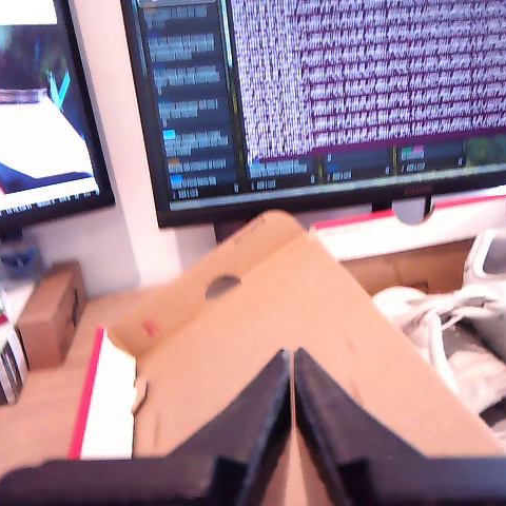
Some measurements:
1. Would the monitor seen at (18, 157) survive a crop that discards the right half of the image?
yes
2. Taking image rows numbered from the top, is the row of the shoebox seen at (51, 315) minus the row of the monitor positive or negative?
positive
